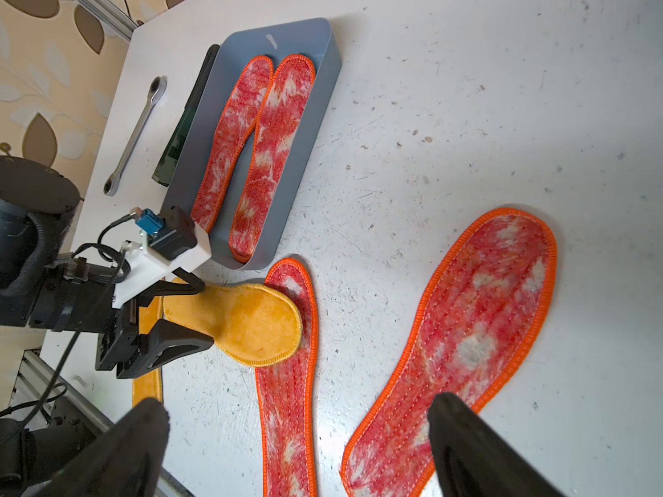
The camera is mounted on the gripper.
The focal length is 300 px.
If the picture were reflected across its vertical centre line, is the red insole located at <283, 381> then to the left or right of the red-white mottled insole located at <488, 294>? right
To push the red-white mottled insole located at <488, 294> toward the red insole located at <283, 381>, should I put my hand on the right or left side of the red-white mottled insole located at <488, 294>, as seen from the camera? right
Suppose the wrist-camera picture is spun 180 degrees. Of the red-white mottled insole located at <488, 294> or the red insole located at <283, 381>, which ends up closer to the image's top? the red insole
